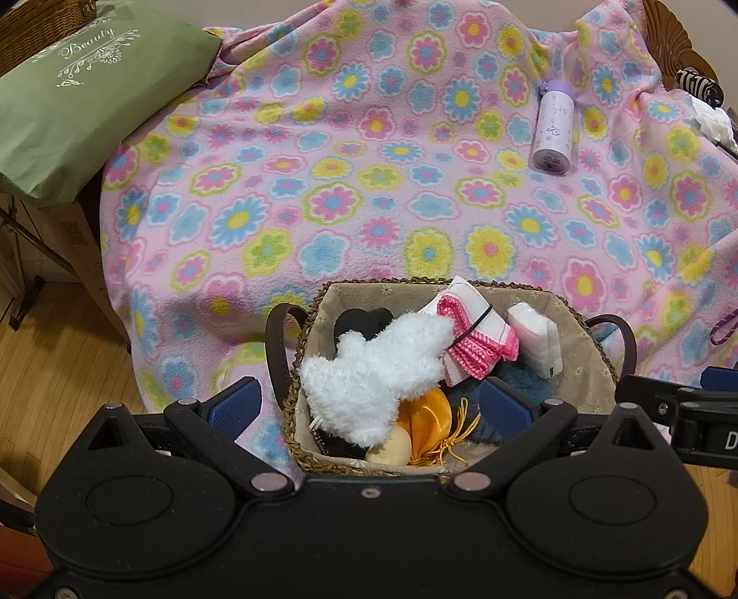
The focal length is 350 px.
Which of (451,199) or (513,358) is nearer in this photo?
(513,358)

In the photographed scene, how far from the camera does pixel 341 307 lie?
0.30 metres

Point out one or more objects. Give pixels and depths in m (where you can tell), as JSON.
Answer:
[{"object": "white fluffy toy", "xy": [369, 373], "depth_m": 0.201}, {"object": "green cushion", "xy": [83, 102]}, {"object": "orange pouch", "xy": [425, 415], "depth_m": 0.230}, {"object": "pink-and-white folded cloth", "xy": [475, 337], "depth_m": 0.251}, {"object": "white pack", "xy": [535, 337], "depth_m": 0.259}, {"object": "woven basket", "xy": [292, 367]}]

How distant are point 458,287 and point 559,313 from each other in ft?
0.36

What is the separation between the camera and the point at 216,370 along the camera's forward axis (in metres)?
0.33

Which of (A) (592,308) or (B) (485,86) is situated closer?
(A) (592,308)

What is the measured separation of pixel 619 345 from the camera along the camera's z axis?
28.7cm

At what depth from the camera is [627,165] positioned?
0.41 metres

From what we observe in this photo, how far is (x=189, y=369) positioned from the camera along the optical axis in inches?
12.86

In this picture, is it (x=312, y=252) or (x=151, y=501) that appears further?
(x=312, y=252)

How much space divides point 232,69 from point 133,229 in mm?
370

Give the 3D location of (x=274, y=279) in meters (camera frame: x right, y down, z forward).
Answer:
(-0.093, -0.020, 0.314)

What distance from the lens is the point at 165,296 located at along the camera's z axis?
0.31m

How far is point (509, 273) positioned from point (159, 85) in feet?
1.81

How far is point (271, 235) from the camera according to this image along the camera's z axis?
33.9 cm

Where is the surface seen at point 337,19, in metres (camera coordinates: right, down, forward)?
(-0.059, -0.469, 0.428)

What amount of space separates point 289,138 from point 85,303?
44.45 inches

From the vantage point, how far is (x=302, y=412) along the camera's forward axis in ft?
0.63
